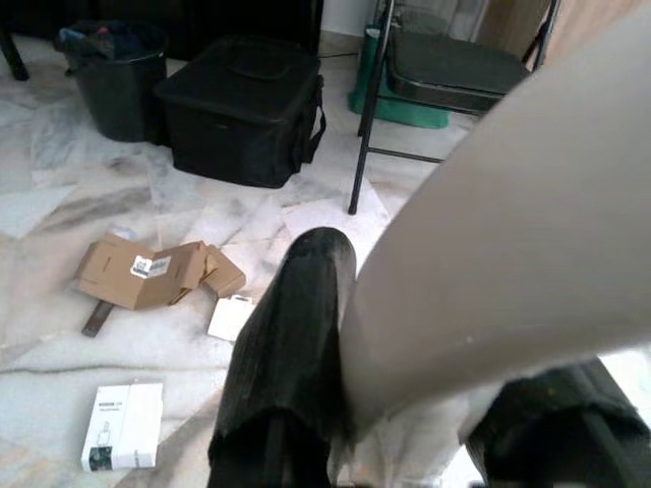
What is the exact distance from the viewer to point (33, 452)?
0.669 m

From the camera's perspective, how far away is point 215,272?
0.893 m

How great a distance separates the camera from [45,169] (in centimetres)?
111.2

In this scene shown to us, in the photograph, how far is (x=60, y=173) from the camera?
43.61 inches

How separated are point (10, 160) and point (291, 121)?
780 mm

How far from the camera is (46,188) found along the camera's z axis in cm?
106.4

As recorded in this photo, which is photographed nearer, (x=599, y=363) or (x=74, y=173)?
(x=599, y=363)

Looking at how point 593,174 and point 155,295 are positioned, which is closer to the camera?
point 593,174

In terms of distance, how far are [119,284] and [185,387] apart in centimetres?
27.4

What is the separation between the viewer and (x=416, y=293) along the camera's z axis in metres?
0.067

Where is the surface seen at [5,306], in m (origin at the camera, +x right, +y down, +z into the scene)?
(-0.652, 0.139, 0.834)

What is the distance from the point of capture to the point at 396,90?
931 mm

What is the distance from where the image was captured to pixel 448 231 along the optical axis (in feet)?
0.208

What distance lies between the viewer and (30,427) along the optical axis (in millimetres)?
693

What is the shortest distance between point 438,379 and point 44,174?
130.6cm

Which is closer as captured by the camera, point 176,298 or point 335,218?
point 176,298

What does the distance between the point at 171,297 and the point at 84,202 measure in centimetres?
41.6

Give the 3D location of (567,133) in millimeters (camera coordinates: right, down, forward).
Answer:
(32, -14, 54)

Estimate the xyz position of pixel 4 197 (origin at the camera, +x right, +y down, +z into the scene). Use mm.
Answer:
(-803, -101, 1024)

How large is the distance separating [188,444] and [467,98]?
0.878 metres

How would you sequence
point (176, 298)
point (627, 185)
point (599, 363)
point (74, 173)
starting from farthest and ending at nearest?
point (74, 173) > point (176, 298) > point (599, 363) > point (627, 185)

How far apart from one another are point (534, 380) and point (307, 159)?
1.226 metres

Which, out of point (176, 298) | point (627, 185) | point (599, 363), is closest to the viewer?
point (627, 185)
